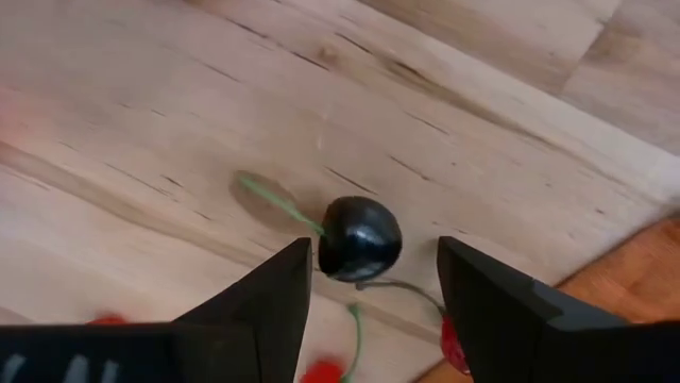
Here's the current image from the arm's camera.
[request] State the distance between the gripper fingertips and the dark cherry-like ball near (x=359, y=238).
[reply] Roughly 1.4 centimeters
